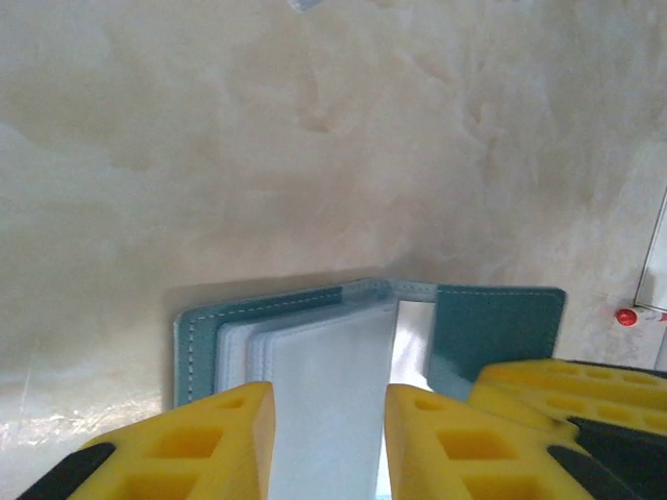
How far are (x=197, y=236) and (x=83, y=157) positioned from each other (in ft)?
0.109

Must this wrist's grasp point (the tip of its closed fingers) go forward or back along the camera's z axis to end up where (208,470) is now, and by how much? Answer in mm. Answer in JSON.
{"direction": "back", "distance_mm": 36}

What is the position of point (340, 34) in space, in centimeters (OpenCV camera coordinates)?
(0.4, -6.8, 12.7)

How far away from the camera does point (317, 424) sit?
0.142 metres

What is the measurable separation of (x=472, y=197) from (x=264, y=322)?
0.121m

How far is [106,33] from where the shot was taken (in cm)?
8.9

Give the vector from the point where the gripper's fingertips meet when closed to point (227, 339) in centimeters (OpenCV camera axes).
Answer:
(-2.8, -1.1, 2.0)

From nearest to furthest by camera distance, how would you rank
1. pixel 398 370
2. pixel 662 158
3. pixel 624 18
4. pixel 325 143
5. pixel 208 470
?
pixel 208 470
pixel 325 143
pixel 398 370
pixel 624 18
pixel 662 158

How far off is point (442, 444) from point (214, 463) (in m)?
0.037

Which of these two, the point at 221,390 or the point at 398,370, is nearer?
the point at 221,390

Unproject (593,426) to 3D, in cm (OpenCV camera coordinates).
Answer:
(6.9, 4.5, 10.5)

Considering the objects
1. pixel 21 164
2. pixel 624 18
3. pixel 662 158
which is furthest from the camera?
pixel 662 158

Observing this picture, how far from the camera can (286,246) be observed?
132 millimetres

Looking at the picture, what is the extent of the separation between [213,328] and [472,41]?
0.151 metres

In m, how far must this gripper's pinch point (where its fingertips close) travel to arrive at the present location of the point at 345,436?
0.069

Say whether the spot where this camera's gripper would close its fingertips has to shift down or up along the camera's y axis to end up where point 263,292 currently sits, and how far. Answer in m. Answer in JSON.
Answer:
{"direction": "up", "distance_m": 0.022}

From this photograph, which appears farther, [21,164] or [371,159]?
[371,159]

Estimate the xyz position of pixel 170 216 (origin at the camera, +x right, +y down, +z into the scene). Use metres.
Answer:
(-0.041, -0.010, 0.107)

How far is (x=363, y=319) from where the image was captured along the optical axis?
0.147 metres

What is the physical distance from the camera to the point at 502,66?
0.184 meters

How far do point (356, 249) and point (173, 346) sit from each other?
71 mm

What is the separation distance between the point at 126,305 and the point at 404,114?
0.114 meters

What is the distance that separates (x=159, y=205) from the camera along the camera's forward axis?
105 millimetres

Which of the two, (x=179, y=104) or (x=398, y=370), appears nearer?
(x=179, y=104)

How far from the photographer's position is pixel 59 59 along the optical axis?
0.085 m

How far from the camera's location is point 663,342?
54.9cm

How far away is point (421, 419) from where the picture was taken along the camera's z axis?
0.072 m
